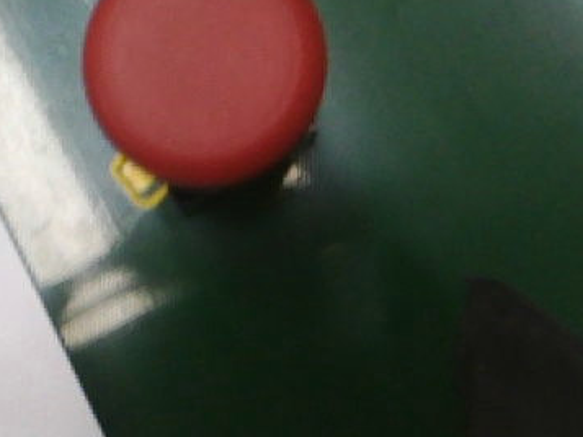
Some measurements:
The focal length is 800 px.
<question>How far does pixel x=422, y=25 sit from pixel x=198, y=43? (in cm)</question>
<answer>About 12.4 cm</answer>
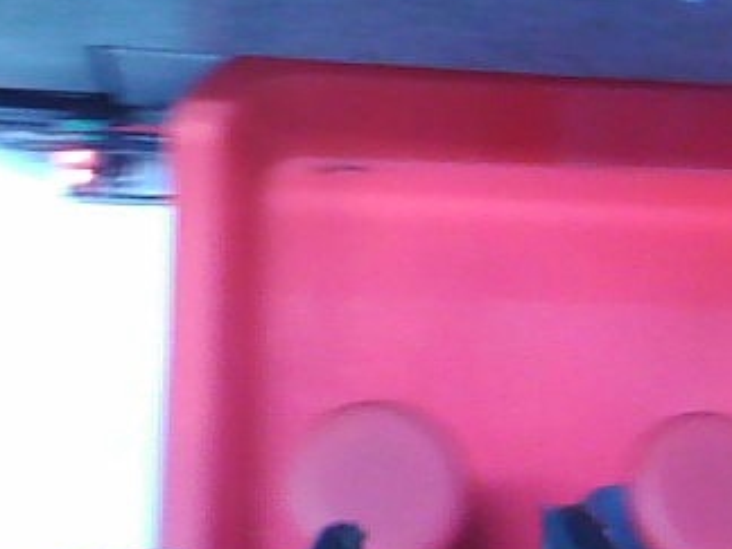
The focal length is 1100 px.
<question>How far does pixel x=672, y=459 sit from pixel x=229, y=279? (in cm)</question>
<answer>About 13.7 cm</answer>
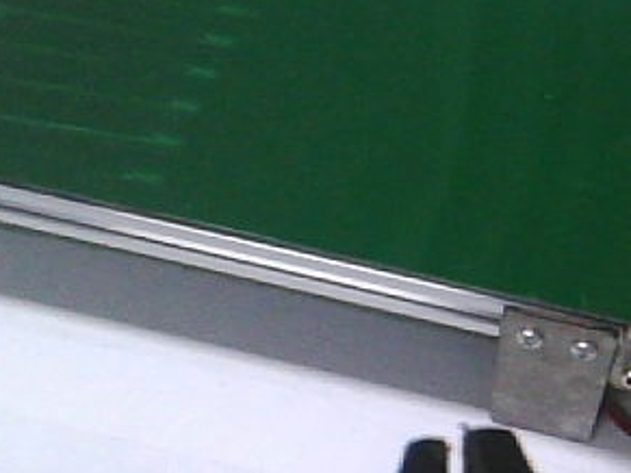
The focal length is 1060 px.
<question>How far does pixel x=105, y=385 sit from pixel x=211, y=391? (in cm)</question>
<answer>About 3.6 cm</answer>
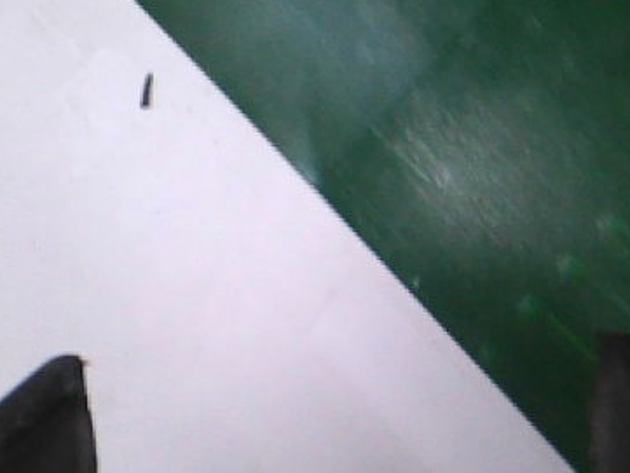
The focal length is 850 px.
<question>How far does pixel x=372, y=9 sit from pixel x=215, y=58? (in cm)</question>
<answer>About 4.7 cm</answer>
